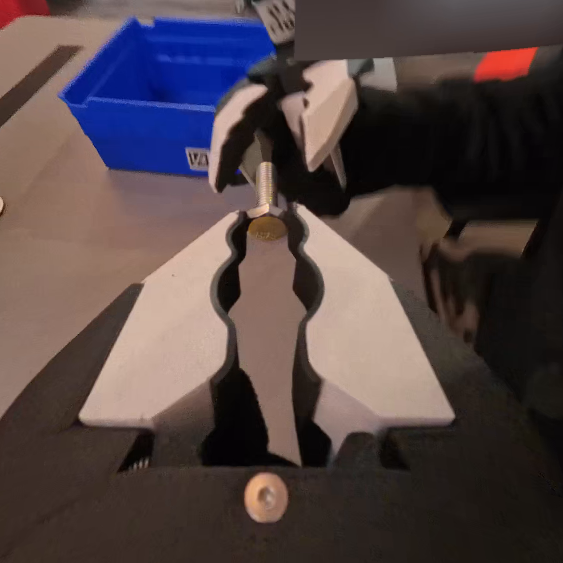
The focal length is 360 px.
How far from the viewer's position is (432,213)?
1.481 feet

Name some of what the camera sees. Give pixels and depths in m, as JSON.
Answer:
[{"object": "table", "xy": [36, 252], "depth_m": 0.364}, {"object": "bolt", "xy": [266, 187], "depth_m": 0.146}]

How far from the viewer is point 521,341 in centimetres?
26.9

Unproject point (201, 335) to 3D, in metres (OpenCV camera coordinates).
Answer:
(-0.018, 0.011, 0.080)

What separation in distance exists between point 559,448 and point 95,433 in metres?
0.273

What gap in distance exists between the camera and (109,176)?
1.401 feet

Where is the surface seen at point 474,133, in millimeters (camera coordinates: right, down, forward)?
(164, -130, 302)

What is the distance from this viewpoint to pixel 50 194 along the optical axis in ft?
1.334

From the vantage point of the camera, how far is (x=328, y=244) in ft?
0.361

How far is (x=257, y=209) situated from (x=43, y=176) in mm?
417

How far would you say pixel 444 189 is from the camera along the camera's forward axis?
0.343m

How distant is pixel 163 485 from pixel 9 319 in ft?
1.169

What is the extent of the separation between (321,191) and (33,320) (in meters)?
0.282

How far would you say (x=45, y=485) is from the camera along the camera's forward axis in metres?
0.056

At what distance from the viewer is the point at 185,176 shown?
17.00 inches
